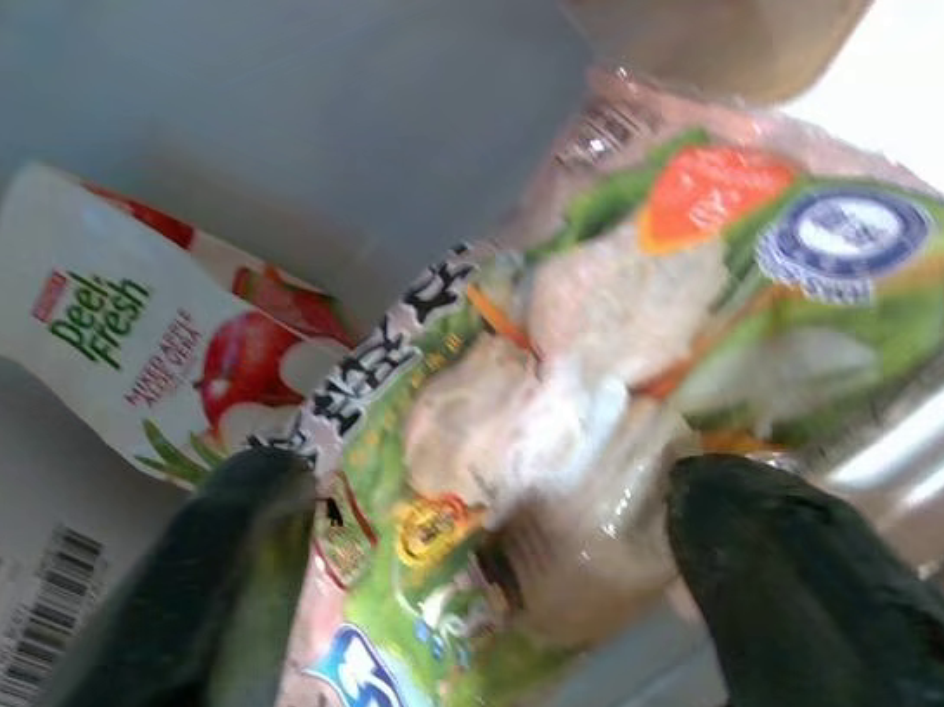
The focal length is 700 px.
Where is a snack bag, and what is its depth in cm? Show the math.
Pixel: (172, 338)
Edges: (99, 434), (197, 231)
Size in pixels = sqrt((197 - 99)**2 + (434 - 231)**2) = 225 px
Real size ~ 7.7 cm
Distance = focal length * real size / size in pixels = 700 * 7.7 / 225 = 24.0 cm
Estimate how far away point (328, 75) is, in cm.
24.6
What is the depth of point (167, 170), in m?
0.248
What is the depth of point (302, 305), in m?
0.255
